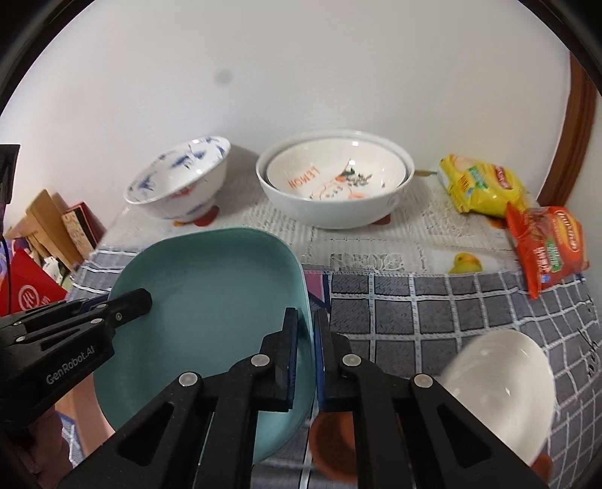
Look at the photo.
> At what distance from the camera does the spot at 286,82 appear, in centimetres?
28
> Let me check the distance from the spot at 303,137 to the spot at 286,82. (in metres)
0.10
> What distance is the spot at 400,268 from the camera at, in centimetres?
23
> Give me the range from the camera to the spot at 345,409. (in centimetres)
6
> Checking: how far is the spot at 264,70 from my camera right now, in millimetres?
265
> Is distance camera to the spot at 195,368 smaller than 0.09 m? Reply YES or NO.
NO
